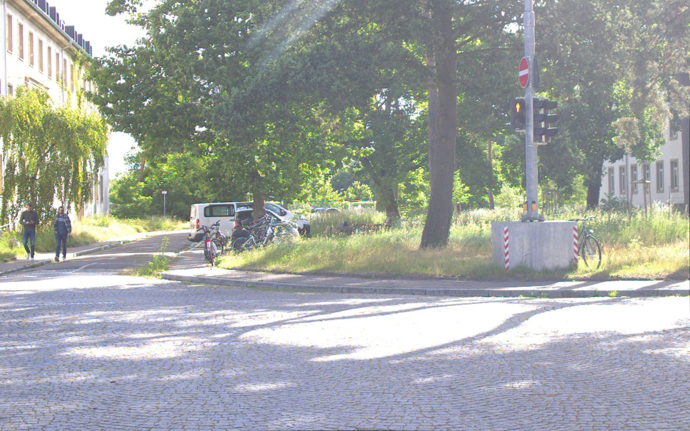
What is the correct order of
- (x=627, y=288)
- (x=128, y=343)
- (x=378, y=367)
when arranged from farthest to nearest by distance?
(x=627, y=288) > (x=128, y=343) > (x=378, y=367)

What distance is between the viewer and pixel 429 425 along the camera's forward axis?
8442 millimetres

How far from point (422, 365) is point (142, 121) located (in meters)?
31.4

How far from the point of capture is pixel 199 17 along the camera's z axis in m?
41.6

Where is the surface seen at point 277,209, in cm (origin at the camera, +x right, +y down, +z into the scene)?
(-235, -5, 4478)

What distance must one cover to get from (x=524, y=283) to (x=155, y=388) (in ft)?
43.5

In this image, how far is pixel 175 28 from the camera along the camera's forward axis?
1641 inches

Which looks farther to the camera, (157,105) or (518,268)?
(157,105)

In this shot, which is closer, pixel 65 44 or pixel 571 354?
pixel 571 354

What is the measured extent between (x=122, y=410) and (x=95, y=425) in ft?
2.04

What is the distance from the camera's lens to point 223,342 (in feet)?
45.3

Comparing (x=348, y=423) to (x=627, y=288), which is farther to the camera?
(x=627, y=288)

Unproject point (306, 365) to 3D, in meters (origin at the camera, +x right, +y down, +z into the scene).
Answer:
(-0.35, 1.47, 11.80)

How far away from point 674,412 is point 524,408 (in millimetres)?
1086

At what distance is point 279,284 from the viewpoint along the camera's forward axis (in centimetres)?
2440

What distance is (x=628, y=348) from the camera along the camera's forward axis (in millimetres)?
12818

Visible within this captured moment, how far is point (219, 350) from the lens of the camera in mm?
13070

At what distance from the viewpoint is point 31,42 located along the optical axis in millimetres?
62867

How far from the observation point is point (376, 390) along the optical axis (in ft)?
33.2

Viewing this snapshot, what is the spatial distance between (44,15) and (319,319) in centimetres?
5255

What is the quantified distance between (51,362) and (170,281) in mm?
14681

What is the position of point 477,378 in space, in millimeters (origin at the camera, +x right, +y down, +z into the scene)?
(1190, 1468, 10852)

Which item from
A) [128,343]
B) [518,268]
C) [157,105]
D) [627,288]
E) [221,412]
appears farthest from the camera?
[157,105]
